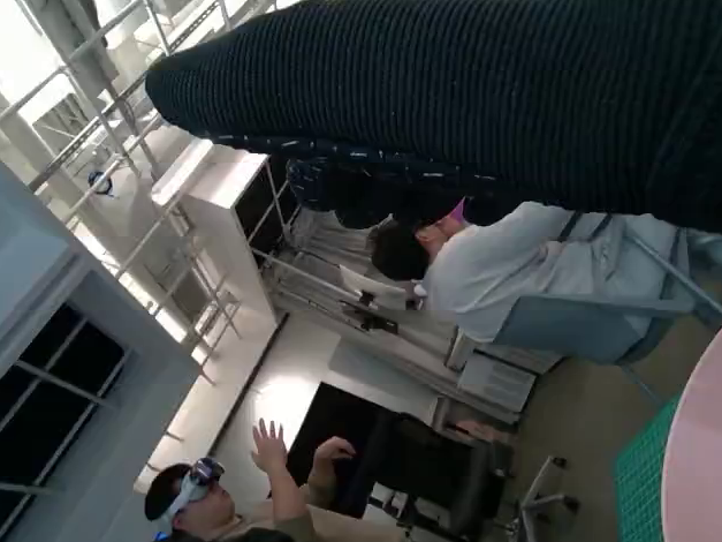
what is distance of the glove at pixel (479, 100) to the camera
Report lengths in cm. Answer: 6.5 cm.
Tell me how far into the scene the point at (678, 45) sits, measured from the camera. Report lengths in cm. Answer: 5.3 cm.
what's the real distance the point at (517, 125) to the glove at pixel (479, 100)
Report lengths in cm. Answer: 0.6 cm.
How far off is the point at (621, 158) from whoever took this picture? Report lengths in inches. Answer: 2.4 in.
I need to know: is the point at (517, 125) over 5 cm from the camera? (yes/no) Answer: Yes.
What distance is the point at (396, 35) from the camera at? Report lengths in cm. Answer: 6.8 cm.
